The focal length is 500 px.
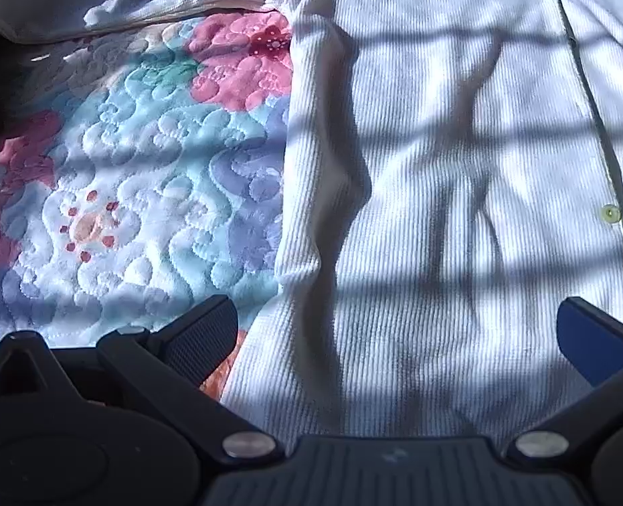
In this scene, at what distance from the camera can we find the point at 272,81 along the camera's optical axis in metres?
0.383

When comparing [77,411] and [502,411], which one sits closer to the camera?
[77,411]

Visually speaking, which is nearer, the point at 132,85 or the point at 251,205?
the point at 251,205

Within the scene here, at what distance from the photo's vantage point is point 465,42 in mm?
390

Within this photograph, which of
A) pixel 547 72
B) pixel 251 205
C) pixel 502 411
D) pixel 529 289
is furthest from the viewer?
pixel 547 72

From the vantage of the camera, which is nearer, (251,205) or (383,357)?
(383,357)

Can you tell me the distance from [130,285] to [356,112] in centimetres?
20.3

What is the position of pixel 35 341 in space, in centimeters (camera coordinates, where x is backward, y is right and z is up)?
(-9.0, -5.7, -1.9)

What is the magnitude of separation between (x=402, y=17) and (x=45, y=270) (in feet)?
1.205

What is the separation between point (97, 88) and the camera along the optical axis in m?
0.388

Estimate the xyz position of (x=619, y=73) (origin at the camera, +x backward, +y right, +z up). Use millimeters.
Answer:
(-377, 283, 161)

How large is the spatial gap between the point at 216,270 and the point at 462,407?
17.0 centimetres

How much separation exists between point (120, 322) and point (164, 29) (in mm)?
281

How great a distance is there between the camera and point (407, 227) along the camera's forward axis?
314 millimetres

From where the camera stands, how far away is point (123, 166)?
0.350m

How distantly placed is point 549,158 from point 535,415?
193mm

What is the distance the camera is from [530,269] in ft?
0.990

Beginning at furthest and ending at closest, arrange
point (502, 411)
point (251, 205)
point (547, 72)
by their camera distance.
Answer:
point (547, 72) → point (251, 205) → point (502, 411)

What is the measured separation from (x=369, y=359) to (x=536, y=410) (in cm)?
10.5

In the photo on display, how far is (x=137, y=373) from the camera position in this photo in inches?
3.36

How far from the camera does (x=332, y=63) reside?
1.245ft

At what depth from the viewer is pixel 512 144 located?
349 millimetres

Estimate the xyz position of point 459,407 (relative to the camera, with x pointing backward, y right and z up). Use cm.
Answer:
(-27.0, 8.2, -9.1)
